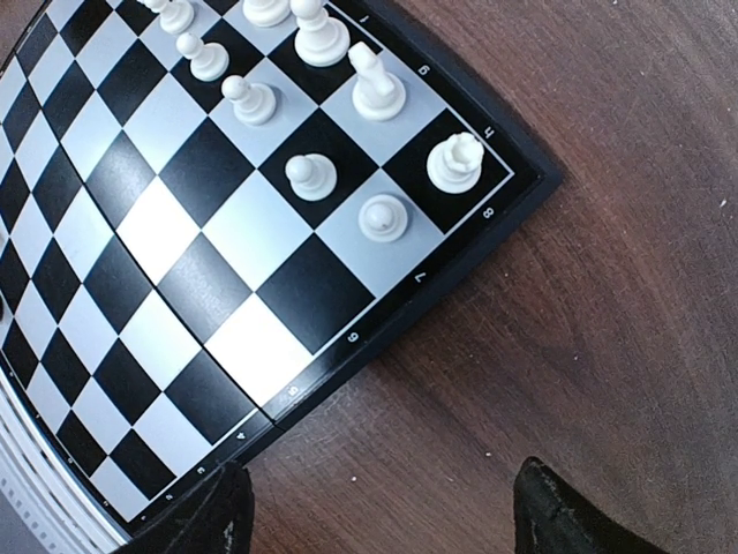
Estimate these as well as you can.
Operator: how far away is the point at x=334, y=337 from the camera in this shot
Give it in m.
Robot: About 0.137 meters.
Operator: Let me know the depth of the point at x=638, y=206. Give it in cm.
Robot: About 13.7 centimeters.
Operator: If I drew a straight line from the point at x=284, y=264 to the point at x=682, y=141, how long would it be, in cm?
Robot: About 18.0 centimeters.
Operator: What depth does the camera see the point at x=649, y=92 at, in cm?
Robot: About 13.1 centimeters.
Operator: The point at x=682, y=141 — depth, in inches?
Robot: About 5.2 inches.
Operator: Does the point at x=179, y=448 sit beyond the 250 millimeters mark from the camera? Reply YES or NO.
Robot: NO.
